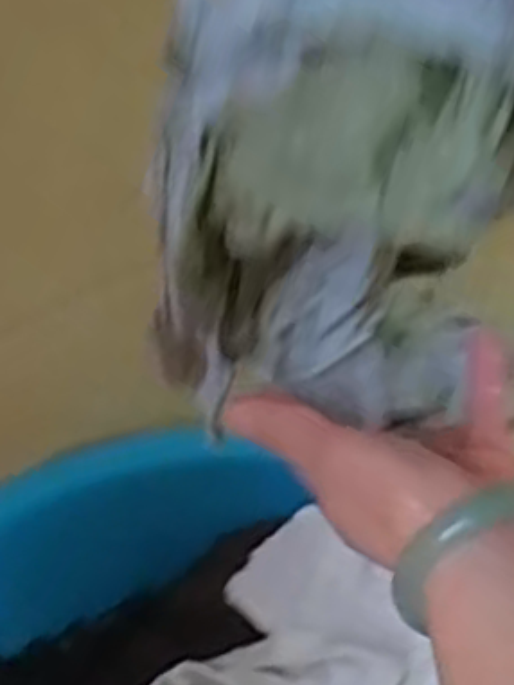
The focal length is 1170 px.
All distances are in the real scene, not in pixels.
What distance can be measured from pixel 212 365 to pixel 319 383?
0.044 metres

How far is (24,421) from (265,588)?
173 millimetres

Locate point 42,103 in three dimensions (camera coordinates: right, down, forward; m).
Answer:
(-0.106, -0.118, 0.622)

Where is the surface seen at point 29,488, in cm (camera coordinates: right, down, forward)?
(-13.6, 8.9, 72.4)

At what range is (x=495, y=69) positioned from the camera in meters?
0.297

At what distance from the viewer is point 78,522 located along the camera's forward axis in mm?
744

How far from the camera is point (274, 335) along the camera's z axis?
0.464m

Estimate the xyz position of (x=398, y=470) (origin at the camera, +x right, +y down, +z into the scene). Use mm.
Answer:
(44, 39, 360)

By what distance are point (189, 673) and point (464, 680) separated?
0.405m

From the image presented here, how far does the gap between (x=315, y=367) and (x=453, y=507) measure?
0.355 feet

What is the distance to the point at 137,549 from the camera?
0.789 metres

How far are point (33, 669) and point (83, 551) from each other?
0.092 m

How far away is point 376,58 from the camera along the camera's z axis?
0.302m

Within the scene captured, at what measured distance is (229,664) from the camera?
0.693m

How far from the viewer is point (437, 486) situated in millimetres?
352

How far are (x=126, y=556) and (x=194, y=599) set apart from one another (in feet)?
0.227

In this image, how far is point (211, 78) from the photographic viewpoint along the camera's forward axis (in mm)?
326

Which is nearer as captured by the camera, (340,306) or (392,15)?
(392,15)

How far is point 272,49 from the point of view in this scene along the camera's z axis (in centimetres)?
30.8
